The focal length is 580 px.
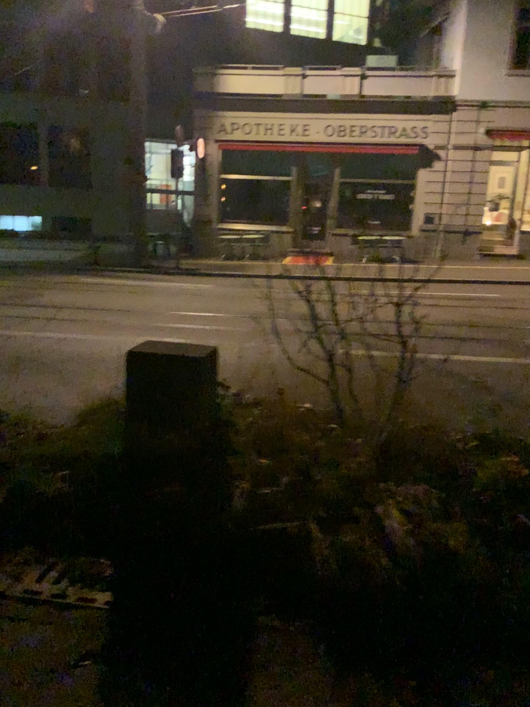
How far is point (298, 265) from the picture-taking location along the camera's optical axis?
2.64 m

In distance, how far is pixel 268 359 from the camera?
2967mm

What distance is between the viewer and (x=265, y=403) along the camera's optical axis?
10.4ft

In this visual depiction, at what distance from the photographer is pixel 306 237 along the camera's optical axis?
120 inches

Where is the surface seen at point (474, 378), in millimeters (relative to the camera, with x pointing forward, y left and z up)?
(2990, -1078, -167)

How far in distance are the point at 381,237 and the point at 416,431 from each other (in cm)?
100

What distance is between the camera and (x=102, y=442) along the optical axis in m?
3.00

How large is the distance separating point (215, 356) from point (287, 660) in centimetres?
148

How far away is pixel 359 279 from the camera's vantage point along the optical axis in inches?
105

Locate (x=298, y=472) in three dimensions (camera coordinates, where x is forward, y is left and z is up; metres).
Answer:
(2.78, -0.16, -0.60)

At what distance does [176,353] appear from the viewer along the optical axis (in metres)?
2.95

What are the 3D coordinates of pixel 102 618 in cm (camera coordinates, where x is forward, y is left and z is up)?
(212, 59, -99)

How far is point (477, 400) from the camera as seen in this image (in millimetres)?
2973

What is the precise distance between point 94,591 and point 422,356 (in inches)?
73.1

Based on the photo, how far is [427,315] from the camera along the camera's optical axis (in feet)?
10.3
